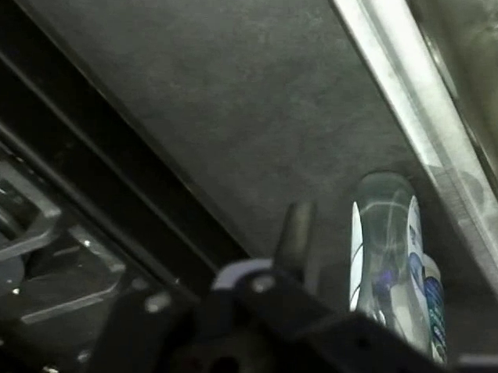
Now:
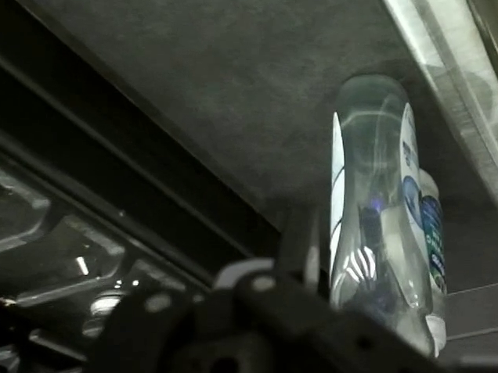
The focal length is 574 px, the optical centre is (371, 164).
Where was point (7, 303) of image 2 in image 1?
[50, 372]
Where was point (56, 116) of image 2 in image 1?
[135, 199]
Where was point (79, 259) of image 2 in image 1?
hidden
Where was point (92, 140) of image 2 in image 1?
[158, 219]
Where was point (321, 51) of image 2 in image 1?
[345, 152]
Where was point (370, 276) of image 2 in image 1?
hidden
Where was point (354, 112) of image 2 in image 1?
[370, 202]
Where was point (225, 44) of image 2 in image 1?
[270, 145]
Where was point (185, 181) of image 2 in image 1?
[226, 258]
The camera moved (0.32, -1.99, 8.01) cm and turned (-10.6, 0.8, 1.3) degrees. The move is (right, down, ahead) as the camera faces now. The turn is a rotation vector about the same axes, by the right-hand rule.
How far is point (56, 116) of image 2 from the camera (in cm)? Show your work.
In image 1: (135, 199)
Lens distortion: small
Without the rotation = (135, 199) rotated by (10.6, -0.8, -1.3) degrees = (124, 98)
Shift in x = 124 - 56 = 68 px
Pixels from centre = 124 - 371 = -247 px
Depth = (focal length × move right - pixels from centre × move ahead) / shift = (574 × 0.32 - (-247) × 8.01) / 68 = (183.68 - (-1978.47)) / 68 = 2162.15 / 68 = 31.8 cm
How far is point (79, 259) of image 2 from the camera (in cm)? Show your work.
In image 1: hidden, so can't triangulate
Estimated depth ≈ 46.5 cm
